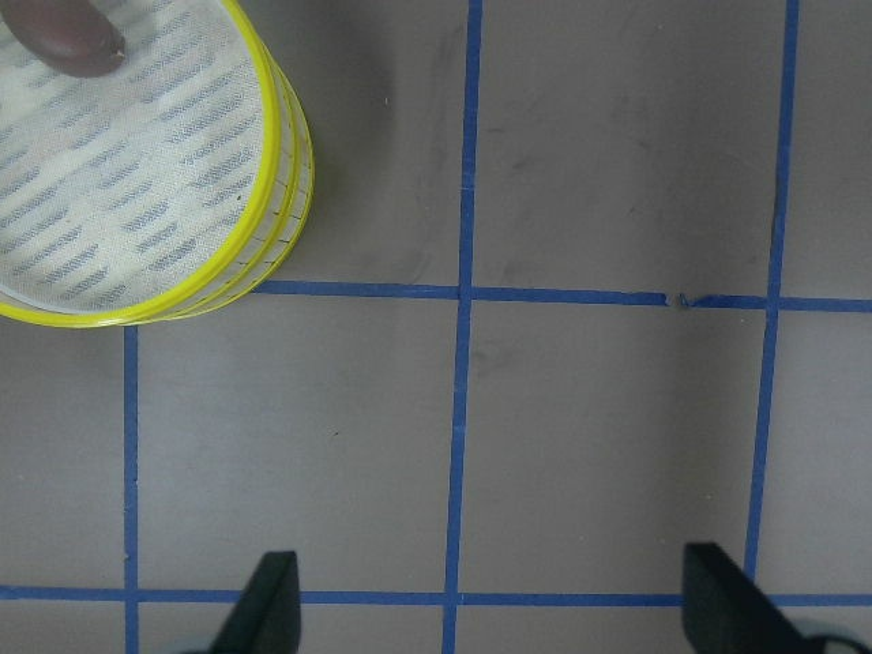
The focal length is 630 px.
Estimate the distance between the camera and the steamer. Reply in plain English.
=> The steamer sits about 14.2 inches away.
The bun is the target. How far do I shift sideways and vertically to align? Reply in plain English.
=> Move 8.3 inches left and 7.7 inches up to align with the bun.
Estimate how far the steamer sits to the left or right of the gripper tips. Reply in plain English.
=> I'd say 4.1 inches left.
What forward distance along the gripper's pointing direction separates the fingertips from the bun? Reply in plain English.
=> I'd say 7.4 inches.
In the end effector frame, what up/down move lines me up with the steamer? Reply in plain English.
=> Roughly 4.9 inches up.
